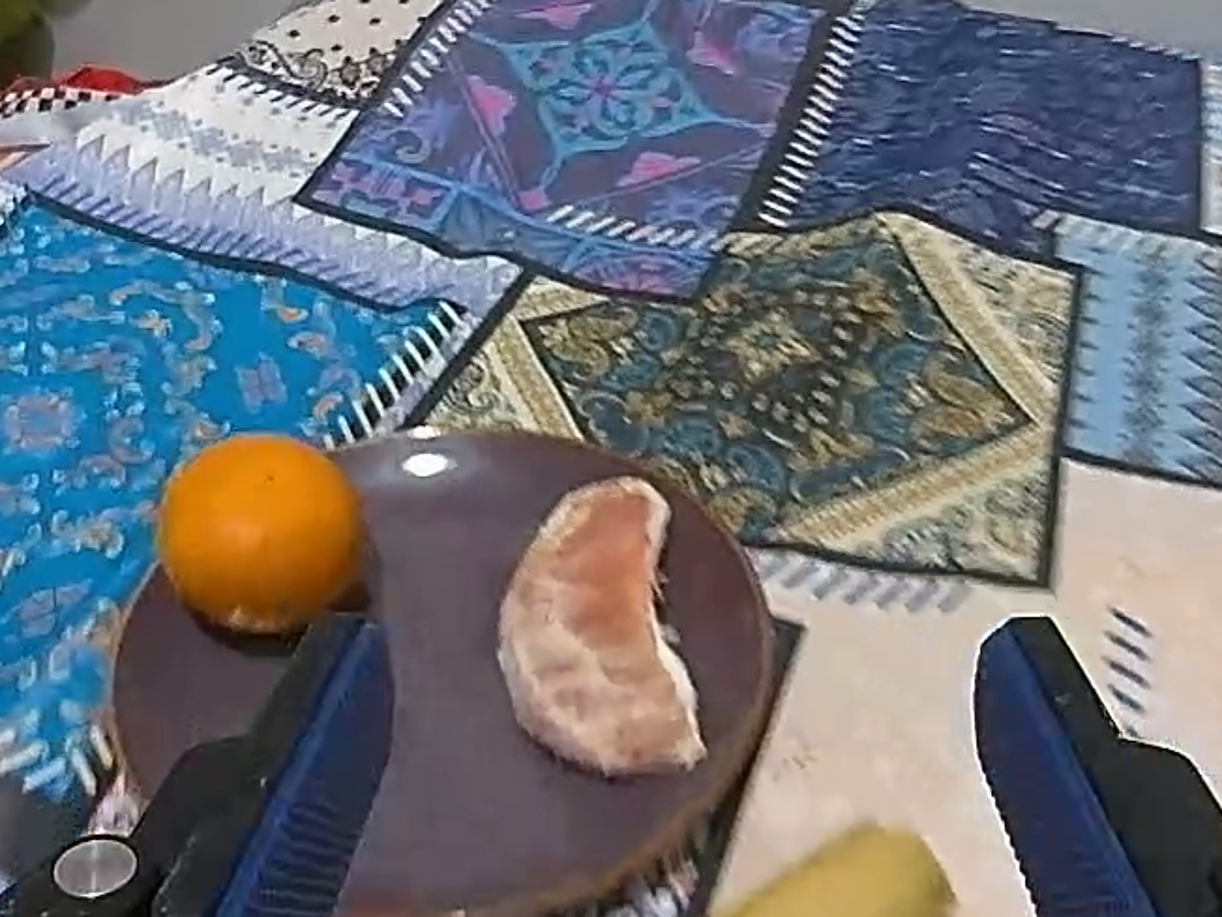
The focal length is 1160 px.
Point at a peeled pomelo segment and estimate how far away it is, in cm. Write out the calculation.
Pixel: (591, 670)
Edge pixels: (499, 647), (660, 622)
Apparent size = sqrt((660 - 499)^2 + (647 - 622)^2) = 163 px
Actual size: about 4.5 cm
Distance from the camera = focal length * actual size / apparent size = 1160 * 4.5 / 163 = 32.0 cm
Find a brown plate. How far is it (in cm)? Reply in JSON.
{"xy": [486, 831], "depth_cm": 27.9}
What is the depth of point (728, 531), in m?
0.352
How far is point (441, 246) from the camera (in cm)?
50.8
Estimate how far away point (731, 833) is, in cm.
28.7
